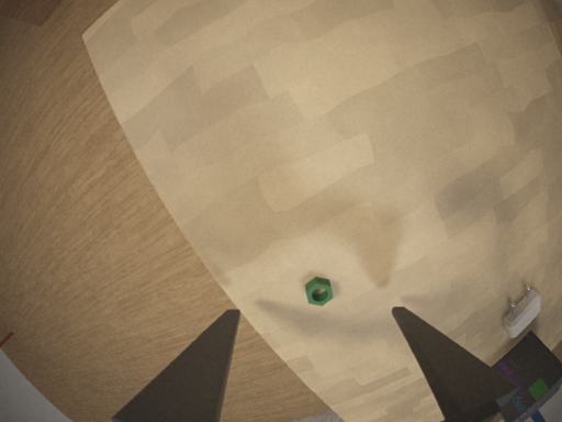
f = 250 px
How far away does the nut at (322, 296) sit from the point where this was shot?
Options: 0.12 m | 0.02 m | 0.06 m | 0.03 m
0.12 m
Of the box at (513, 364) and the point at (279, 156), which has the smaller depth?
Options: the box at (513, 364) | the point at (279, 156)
the point at (279, 156)
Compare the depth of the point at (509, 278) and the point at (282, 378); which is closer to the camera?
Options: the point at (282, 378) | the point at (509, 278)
the point at (509, 278)
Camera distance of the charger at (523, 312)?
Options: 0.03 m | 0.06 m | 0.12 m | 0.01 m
0.12 m
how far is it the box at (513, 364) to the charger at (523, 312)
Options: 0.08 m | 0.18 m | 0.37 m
0.08 m
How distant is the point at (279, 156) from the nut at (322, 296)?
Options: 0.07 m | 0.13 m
0.07 m
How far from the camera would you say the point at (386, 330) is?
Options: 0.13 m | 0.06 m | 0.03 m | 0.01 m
0.13 m
